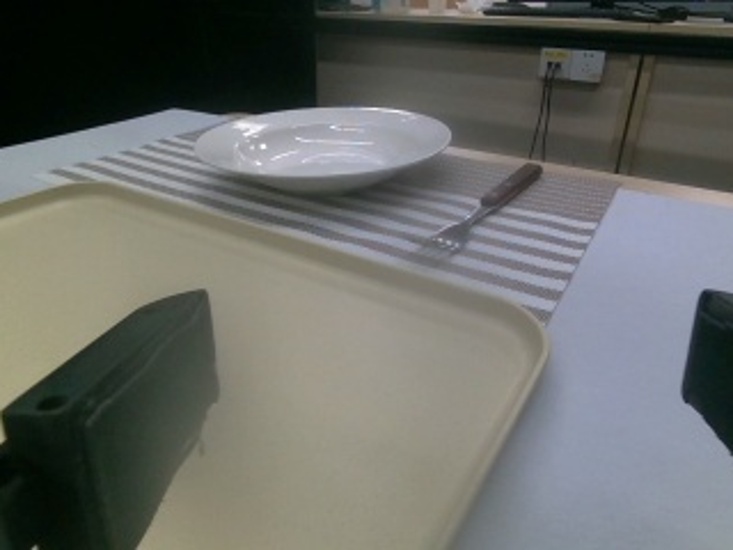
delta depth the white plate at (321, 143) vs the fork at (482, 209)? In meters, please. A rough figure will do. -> 0.13 m
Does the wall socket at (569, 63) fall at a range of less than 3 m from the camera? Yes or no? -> Yes
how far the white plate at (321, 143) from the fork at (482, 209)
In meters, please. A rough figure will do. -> 0.20 m
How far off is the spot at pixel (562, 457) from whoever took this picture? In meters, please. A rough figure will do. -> 0.17 m
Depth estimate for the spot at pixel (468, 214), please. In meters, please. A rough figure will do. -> 0.36 m
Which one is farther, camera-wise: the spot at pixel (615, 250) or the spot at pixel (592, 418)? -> The spot at pixel (615, 250)
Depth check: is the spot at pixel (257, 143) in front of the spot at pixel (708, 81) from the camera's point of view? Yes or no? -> Yes
